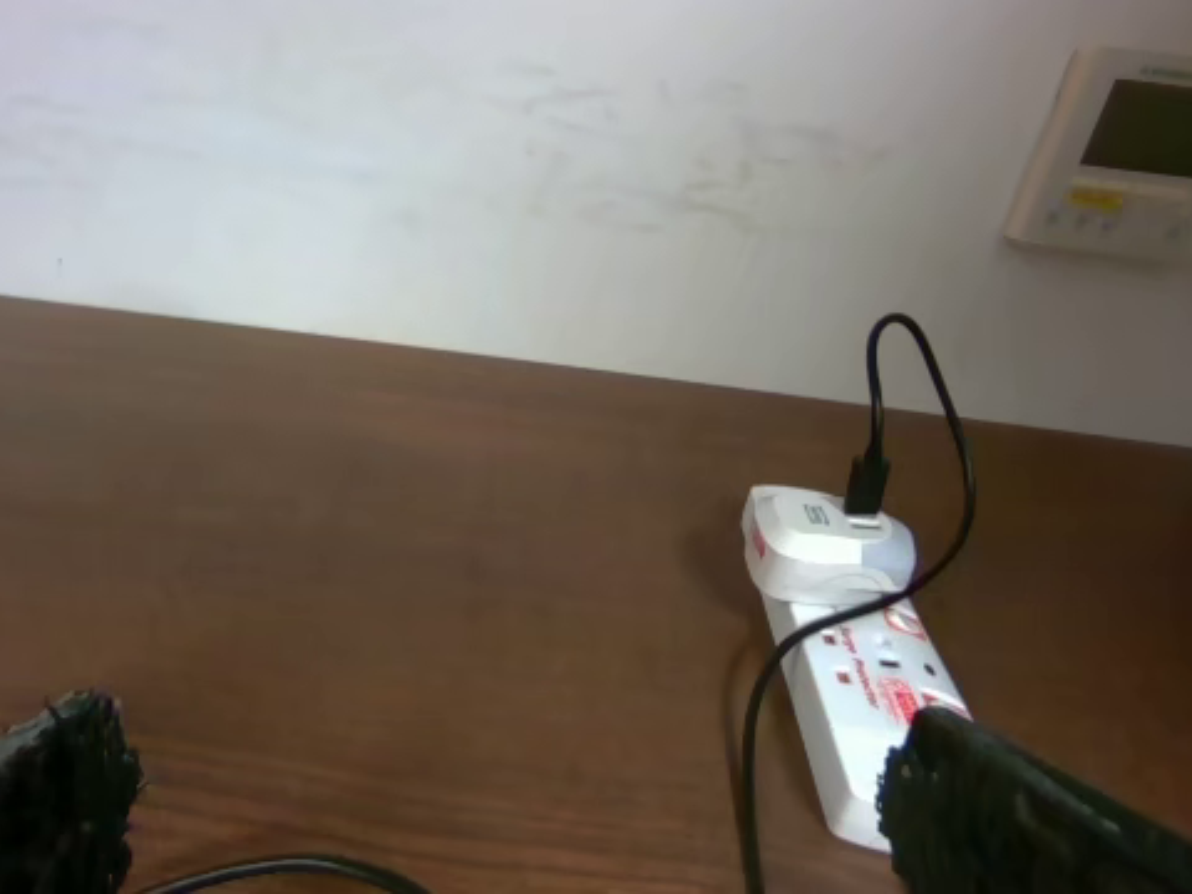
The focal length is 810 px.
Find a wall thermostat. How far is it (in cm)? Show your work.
Position in the image: (1155, 152)
Opposite edges: (1130, 257), (1156, 55)
Apparent span = √((1156 − 1130)² + (257 − 55)²) = 204 px
True span ≈ 13.0 cm
Distance = focal length × true span / apparent span = 810 × 13.0 / 204 = 51.6 cm
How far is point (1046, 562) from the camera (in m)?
0.466
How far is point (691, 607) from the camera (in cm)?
39.2
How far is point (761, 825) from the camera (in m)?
0.289
